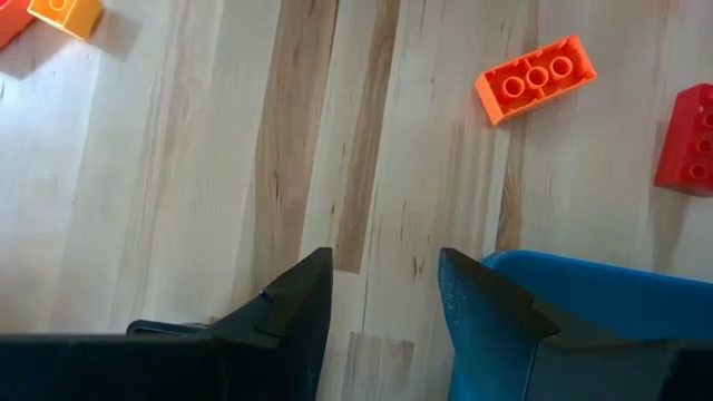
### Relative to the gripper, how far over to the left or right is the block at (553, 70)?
right: 0.111 meters

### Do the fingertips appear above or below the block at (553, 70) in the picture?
below

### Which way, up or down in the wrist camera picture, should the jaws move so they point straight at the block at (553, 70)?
up

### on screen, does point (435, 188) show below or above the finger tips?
above

